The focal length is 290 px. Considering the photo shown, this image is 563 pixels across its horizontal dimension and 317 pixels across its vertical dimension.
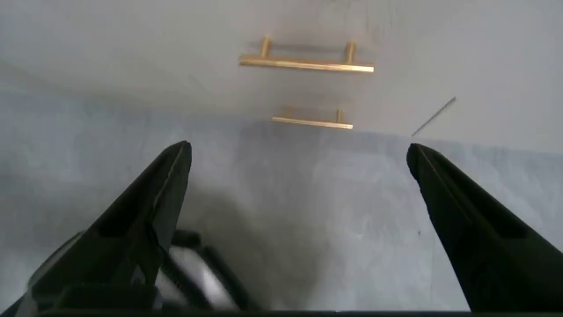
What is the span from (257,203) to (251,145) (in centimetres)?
15.0

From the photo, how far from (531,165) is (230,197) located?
711 millimetres

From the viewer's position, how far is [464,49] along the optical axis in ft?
0.965

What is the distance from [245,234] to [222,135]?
0.264m

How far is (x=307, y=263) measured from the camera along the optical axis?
2.324 ft

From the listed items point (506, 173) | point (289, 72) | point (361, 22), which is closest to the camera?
point (361, 22)

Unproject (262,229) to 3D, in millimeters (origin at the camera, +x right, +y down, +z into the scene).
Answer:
(-44, 176, 725)

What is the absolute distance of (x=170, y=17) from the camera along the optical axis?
310 mm

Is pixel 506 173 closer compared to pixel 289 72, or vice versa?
pixel 289 72

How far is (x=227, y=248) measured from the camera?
2.400 ft

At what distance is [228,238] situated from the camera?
2.403 feet

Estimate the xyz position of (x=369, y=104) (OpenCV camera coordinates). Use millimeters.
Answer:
(144, -88, 465)

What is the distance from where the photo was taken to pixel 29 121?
34.75 inches

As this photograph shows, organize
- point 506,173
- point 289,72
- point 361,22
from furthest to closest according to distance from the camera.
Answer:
point 506,173 > point 289,72 > point 361,22

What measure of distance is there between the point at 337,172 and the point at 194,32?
488 mm

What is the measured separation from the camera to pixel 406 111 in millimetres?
472

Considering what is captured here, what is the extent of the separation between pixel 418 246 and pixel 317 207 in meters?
0.251

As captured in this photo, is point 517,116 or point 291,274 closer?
point 517,116

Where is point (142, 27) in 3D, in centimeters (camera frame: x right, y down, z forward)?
(-16.2, -15.5, 33.7)

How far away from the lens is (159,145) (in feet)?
2.592

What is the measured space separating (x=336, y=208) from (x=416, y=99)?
363mm

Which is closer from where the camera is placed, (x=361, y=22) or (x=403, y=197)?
(x=361, y=22)

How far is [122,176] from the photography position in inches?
31.03
